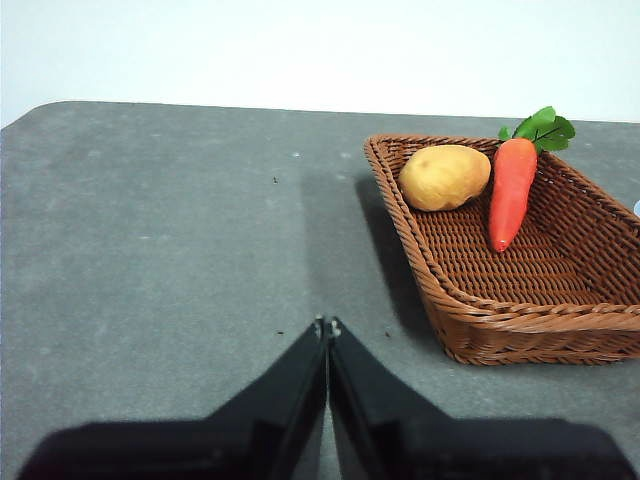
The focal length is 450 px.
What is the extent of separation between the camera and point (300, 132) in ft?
2.148

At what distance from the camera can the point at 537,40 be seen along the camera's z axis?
2.402 feet

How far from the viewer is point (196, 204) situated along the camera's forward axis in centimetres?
44.6

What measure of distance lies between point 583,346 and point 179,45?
2.117 feet

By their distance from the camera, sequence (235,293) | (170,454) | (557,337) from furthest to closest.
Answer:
(235,293), (557,337), (170,454)

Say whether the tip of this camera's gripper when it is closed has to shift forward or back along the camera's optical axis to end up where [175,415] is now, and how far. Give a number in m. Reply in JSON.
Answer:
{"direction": "forward", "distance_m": 0.114}

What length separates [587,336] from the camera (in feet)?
0.897

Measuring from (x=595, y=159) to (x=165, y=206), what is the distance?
585 millimetres

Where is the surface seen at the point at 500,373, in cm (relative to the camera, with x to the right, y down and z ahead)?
(11.0, 8.4, 29.0)

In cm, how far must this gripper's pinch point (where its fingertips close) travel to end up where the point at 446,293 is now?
13.9

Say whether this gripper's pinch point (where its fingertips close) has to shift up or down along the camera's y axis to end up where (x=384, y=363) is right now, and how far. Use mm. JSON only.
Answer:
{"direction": "down", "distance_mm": 51}

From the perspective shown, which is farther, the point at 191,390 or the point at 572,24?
the point at 572,24

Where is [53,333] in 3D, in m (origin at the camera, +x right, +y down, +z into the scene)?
(-0.173, 0.059, 0.289)

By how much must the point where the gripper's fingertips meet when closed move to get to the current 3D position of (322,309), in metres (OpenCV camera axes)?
(-0.004, 0.023, 0.196)

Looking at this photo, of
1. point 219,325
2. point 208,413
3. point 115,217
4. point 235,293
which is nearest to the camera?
point 208,413

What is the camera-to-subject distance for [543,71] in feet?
2.502

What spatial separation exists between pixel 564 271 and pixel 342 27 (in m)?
0.496

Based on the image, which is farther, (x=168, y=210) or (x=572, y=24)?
(x=572, y=24)

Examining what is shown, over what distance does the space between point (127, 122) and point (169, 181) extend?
21.3 cm

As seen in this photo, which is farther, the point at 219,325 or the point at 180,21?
the point at 180,21

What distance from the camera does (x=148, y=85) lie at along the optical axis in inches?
27.34

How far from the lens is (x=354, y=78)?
730mm

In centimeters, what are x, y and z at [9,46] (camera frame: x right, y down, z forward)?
(-45.1, -27.6, 64.2)

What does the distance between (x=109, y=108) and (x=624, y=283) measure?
2.223 ft

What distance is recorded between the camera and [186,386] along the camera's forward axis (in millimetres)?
263

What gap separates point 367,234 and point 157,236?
0.611 ft

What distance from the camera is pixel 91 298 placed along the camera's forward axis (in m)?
0.319
